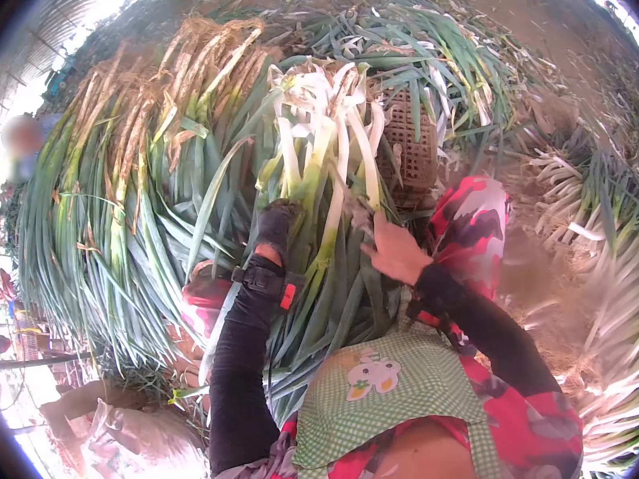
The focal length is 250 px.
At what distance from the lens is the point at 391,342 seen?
34.0 centimetres

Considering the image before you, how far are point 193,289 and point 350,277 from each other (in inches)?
13.26

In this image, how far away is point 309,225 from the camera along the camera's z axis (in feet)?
1.57

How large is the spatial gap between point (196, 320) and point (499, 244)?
2.002 ft

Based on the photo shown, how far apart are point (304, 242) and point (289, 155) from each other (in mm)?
210

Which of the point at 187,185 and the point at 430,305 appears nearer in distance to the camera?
the point at 430,305

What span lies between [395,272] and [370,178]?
243 millimetres

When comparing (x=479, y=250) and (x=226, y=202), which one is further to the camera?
(x=226, y=202)

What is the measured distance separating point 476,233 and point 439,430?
1.065ft

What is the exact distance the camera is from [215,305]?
478 mm

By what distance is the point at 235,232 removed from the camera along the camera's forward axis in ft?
2.01

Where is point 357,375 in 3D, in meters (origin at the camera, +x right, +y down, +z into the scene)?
(0.047, 0.177, 0.283)

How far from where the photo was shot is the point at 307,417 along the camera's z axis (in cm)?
24.2

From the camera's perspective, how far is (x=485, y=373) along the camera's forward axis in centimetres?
23.6

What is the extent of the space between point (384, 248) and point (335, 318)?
0.15 metres

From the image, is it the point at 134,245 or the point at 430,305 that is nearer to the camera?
the point at 430,305

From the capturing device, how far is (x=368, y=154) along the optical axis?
0.52m

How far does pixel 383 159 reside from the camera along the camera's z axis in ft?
2.02

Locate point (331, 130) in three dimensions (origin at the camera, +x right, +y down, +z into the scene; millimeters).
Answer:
(24, -243, 510)

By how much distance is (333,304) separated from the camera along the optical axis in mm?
432

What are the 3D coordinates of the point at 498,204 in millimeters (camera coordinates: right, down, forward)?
(303, -60, 335)
